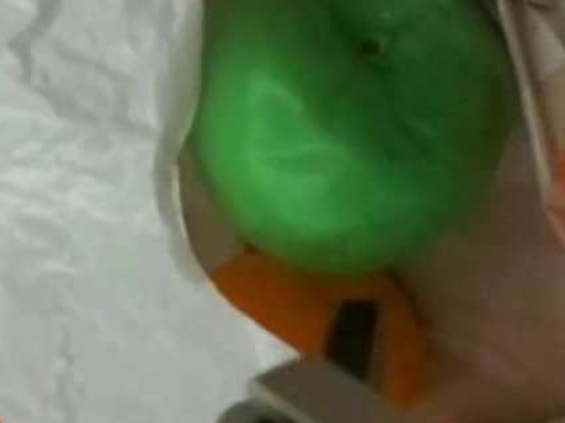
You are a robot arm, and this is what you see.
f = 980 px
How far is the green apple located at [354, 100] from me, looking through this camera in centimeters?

19.5 cm.

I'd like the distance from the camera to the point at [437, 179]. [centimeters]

20.3 cm.

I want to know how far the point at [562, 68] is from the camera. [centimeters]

21.7 cm.

